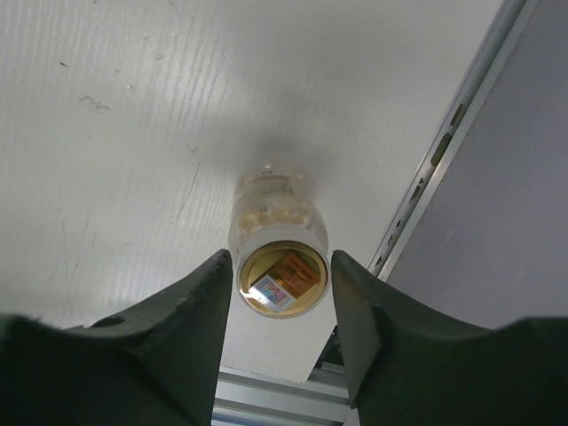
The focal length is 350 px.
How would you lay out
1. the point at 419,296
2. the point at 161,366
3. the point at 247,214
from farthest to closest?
the point at 419,296 > the point at 247,214 > the point at 161,366

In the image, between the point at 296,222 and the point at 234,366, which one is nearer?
the point at 296,222

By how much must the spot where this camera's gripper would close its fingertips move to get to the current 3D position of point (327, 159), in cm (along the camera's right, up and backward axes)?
(2.8, 5.4, -7.2)

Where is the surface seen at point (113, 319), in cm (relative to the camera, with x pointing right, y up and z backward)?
(-3.8, -2.3, -7.6)

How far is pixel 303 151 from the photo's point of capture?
0.22m

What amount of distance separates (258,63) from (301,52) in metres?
0.03

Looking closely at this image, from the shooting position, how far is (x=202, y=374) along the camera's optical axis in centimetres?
9.5

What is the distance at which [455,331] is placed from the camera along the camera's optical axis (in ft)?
0.21

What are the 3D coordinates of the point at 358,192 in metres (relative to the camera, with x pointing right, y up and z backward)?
(0.049, 0.016, -0.232)

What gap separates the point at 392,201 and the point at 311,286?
117 mm

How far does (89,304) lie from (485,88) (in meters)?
0.31

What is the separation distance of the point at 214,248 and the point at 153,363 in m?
0.18

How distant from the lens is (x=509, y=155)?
213 millimetres

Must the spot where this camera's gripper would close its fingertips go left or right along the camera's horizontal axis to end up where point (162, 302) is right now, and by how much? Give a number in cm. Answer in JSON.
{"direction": "left", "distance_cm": 3.0}

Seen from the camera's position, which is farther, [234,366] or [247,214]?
[234,366]

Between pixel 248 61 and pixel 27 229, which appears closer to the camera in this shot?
pixel 248 61

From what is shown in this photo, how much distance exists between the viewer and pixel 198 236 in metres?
0.23

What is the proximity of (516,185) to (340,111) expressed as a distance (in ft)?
0.38

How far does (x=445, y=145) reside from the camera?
24.5 centimetres

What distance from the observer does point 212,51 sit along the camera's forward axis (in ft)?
0.63

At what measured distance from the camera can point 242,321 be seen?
262mm

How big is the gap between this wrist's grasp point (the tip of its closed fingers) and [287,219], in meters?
0.02

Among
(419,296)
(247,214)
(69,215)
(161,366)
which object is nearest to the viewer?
(161,366)

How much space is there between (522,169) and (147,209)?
232 millimetres

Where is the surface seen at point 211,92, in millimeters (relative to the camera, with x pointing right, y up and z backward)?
(-43, 72, -201)

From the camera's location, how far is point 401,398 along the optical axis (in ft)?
0.22

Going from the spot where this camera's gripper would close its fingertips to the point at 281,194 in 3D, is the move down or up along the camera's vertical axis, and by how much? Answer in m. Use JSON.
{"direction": "up", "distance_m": 0.029}
